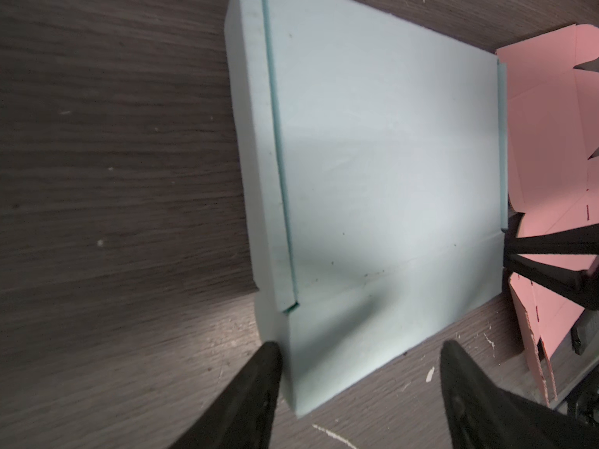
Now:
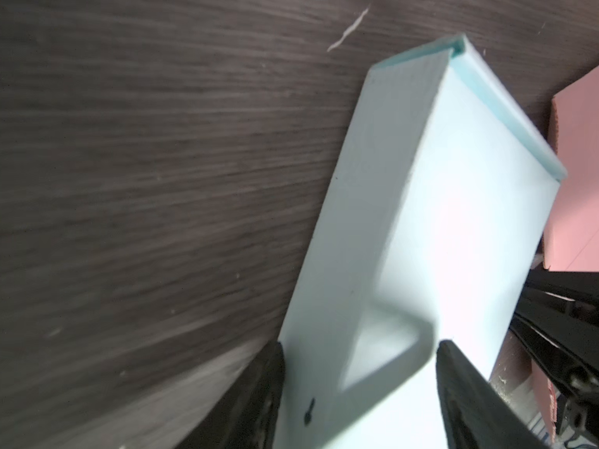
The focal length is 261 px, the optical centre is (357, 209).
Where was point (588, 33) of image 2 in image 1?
[524, 9]
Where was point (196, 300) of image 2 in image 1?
[177, 128]
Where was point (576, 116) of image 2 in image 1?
[525, 77]
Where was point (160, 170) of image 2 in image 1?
[159, 14]
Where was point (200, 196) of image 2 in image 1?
[187, 43]
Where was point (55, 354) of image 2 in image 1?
[64, 131]
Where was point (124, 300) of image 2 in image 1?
[121, 106]
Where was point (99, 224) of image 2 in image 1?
[111, 40]
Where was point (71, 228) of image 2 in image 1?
[92, 36]
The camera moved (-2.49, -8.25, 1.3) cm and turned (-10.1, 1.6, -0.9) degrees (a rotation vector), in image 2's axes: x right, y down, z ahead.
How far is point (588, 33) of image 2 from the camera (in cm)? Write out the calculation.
Same point in image 1: (524, 9)
Lens distortion: small, but non-square pixels can throw off triangulation
Depth by eye ≈ 19.4 cm
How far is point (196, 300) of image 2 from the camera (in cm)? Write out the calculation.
Same point in image 1: (177, 128)
Lens distortion: small
With the camera's turn undone = (177, 128) rotated by (10.1, -1.6, 0.9) degrees = (153, 68)
Shift in y = 68 − 300 = -232 px
Pixels from centre = 68 − 209 = -141 px
Depth = (focal length × move down − pixels from centre × move ahead) ÷ shift = (261 × (-8.25) − (-141) × 1.3) ÷ (-232) = (-2153.25 − (-183.3)) ÷ (-232) = -1969.95 ÷ (-232) = 8.5 cm
